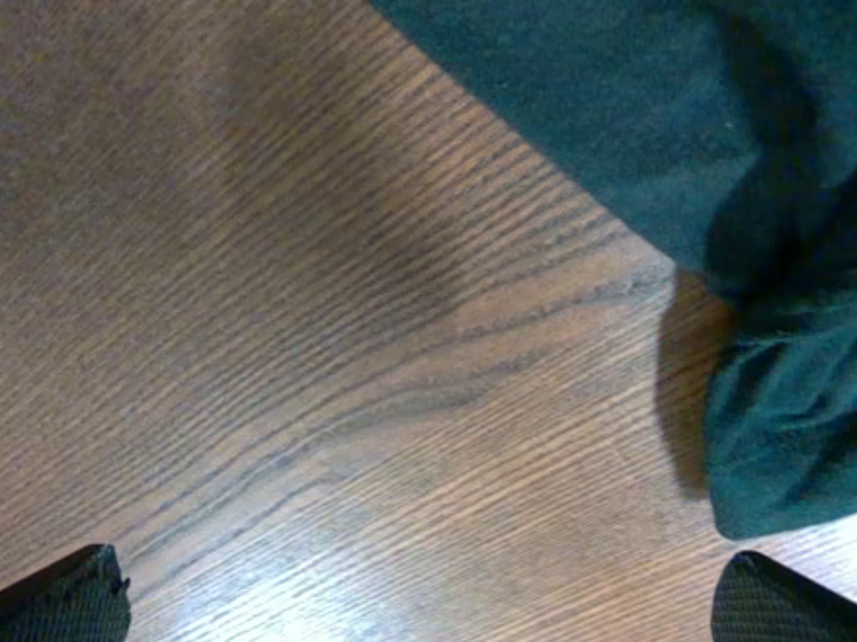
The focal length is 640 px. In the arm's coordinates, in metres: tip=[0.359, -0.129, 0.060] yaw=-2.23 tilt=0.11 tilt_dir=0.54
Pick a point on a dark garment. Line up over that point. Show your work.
Dark garment: at (809, 137)
Going straight down, the gripper lands at: (450, 384)
Offset right in the image: about 0.064 m
Offset up in the image: about 0.061 m
Image right, in the arm's axes = (cos(yaw), sin(yaw)) = (cos(-2.23), sin(-2.23)) = (-0.612, -0.790)
Image up, in the arm's axes = (-sin(yaw), cos(yaw)) = (0.790, -0.612)
Move = offset right * image right + offset up * image up = 0.064 * (-0.612, -0.790) + 0.061 * (0.790, -0.612) = (0.009, -0.088) m
New position = tip + move = (0.359, -0.129) + (0.009, -0.088) = (0.368, -0.217) m
Length of the move = sqrt(0.009^2 + (-0.088)^2) = 0.088 m
Lined up before moving (within 0.02 m)? 0.088 >= 0.02, so no
